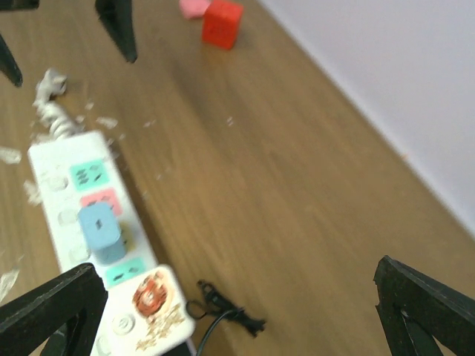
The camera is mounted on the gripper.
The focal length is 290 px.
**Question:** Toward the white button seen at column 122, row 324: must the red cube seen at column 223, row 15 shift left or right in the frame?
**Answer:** left

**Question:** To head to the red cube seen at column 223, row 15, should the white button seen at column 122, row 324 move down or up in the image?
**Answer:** up

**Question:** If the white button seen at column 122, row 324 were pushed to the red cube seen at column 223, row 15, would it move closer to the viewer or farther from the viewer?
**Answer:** farther

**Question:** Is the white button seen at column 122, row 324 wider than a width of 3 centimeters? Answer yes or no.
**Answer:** no

